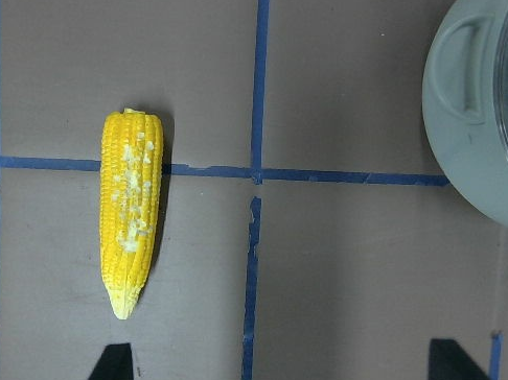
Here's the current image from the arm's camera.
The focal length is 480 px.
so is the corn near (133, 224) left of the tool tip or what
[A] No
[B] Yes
[B] Yes

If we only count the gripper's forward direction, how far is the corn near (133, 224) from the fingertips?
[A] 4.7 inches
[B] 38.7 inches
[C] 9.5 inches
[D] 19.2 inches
[C] 9.5 inches

